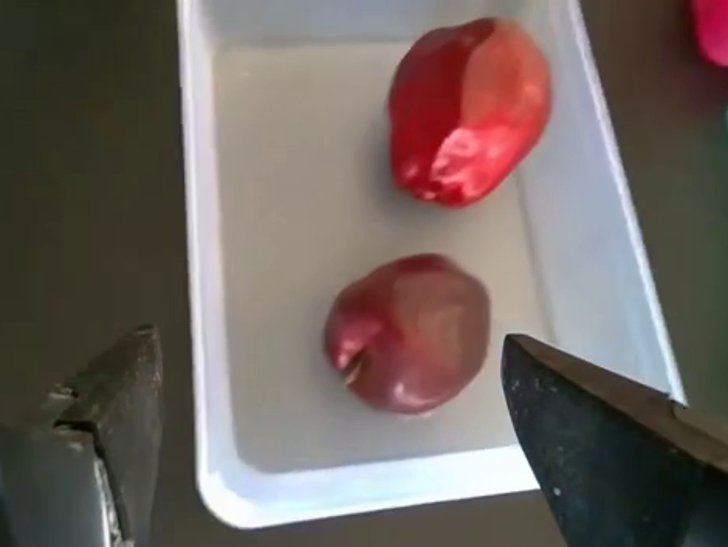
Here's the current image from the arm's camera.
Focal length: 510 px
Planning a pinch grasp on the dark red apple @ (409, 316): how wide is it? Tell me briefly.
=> A gripper closing on the dark red apple @ (409, 316) needs an opening of about 0.075 m.
